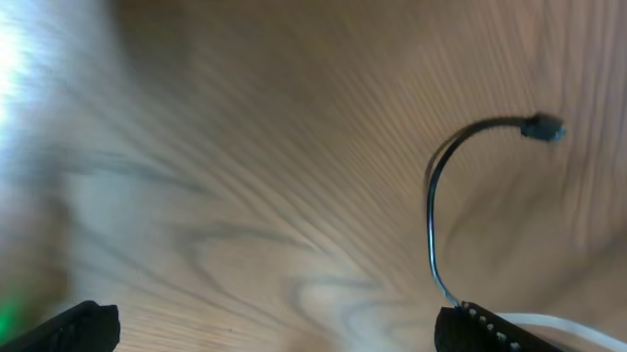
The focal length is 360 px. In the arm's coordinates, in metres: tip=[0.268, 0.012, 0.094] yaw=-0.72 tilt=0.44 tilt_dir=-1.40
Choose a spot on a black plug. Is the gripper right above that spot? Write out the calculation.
Black plug: pixel (543, 126)
Going straight down, the gripper lands at: (202, 126)
Offset right in the picture ≈ 0.247 m
Offset up in the picture ≈ -0.044 m
Picture right, in the arm's axes = (cos(yaw), sin(yaw)) = (cos(-0.72), sin(-0.72)) = (0.752, -0.659)
Picture up, in the arm's axes = (-sin(yaw), cos(yaw)) = (0.659, 0.752)
Move = offset right × picture right + offset up × picture up = 0.247 × (0.752, -0.659) + (-0.044) × (0.659, 0.752) = (0.157, -0.196) m
Target = tip + move = (0.268, 0.012) + (0.157, -0.196) = (0.425, -0.184) m
Distance to move = √(0.157² + (-0.196)²) = 0.251 m
Lined up (within 0.02 m)? 0.251 ≥ 0.02, so no
